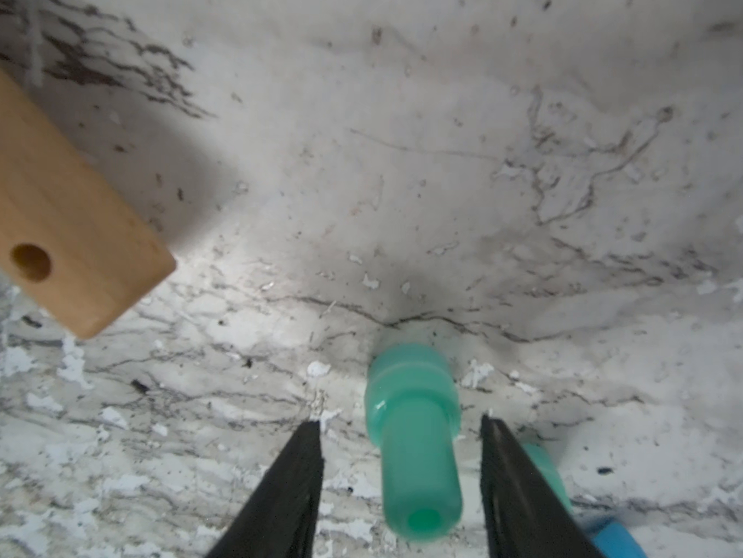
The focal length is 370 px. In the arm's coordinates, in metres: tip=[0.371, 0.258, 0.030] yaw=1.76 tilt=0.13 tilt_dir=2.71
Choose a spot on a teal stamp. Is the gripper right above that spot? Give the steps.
Teal stamp: at (412, 450)
Spot straight below the gripper: (393, 445)
Offset right in the image ≈ 0.003 m
Offset up in the image ≈ 0.009 m
Image right, in the arm's axes = (cos(yaw), sin(yaw)) = (cos(1.76), sin(1.76)) = (-0.188, 0.982)
Image up, in the arm's axes = (-sin(yaw), cos(yaw)) = (-0.982, -0.188)
Move = offset right × image right + offset up × image up = 0.003 × (-0.188, 0.982) + 0.009 × (-0.982, -0.188) = (-0.009, 0.001) m
Goal = tip + move = (0.371, 0.258) + (-0.009, 0.001) = (0.362, 0.259) m
Length of the move = √((-0.009)² + 0.001²) = 0.009 m
Lined up (within 0.02 m)? 0.009 < 0.02, so yes
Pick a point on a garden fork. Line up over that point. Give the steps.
Garden fork: at (6, 181)
Spot straight below the gripper: (393, 445)
Offset right in the image ≈ -0.068 m
Offset up in the image ≈ 0.067 m
Image right, in the arm's axes = (cos(yaw), sin(yaw)) = (cos(1.76), sin(1.76)) = (-0.188, 0.982)
Image up, in the arm's axes = (-sin(yaw), cos(yaw)) = (-0.982, -0.188)
Move = offset right × image right + offset up × image up = -0.068 × (-0.188, 0.982) + 0.067 × (-0.982, -0.188) = (-0.053, -0.079) m
Goal = tip + move = (0.371, 0.258) + (-0.053, -0.079) = (0.318, 0.179) m
Length of the move = √((-0.053)² + (-0.079)²) = 0.095 m
Already lined up (within 0.02 m)? 0.095 ≥ 0.02, so no
